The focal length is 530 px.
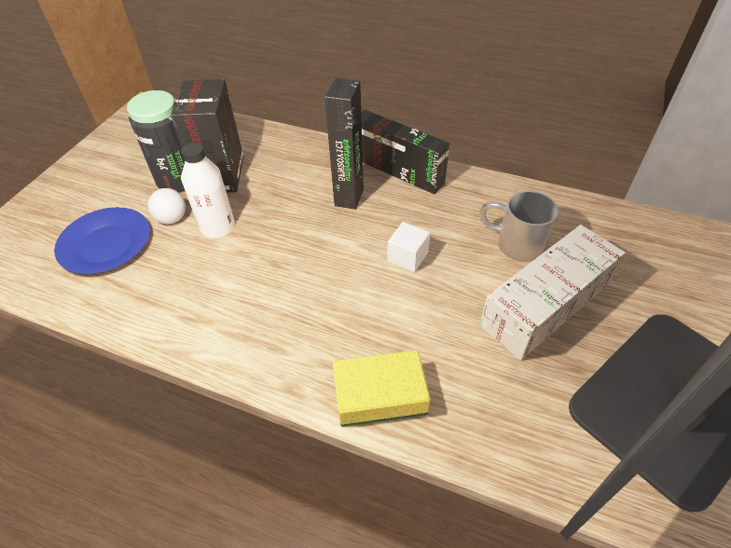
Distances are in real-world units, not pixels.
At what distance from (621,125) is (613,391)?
6.281 feet

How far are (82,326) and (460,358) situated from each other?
0.52 metres

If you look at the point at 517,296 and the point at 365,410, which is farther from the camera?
the point at 517,296

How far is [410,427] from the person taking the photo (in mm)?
630

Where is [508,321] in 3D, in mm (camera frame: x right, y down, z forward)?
(178, 59, 659)

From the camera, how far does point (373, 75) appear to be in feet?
8.27

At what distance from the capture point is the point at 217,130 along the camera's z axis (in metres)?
0.81

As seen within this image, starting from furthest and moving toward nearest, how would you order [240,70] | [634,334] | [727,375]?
1. [240,70]
2. [634,334]
3. [727,375]

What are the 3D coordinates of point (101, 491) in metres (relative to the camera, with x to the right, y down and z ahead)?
(-0.649, 0.535, 1.298)

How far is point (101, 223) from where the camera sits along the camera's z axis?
853mm

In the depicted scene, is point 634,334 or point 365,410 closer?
point 365,410

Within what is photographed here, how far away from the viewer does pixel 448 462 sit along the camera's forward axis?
602 millimetres

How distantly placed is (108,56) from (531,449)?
1711 mm

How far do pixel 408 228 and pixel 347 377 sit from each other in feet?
0.84

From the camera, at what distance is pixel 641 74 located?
8.116 feet

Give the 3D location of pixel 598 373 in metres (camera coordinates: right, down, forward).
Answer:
(0.289, 0.123, 0.660)

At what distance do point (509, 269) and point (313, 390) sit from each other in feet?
1.11

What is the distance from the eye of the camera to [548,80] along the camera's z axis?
8.054ft

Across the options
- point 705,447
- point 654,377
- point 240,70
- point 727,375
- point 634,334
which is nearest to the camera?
point 727,375

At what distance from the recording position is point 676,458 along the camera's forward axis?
59.0 cm

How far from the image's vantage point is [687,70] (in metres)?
1.51

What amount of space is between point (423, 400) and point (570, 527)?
0.20 meters
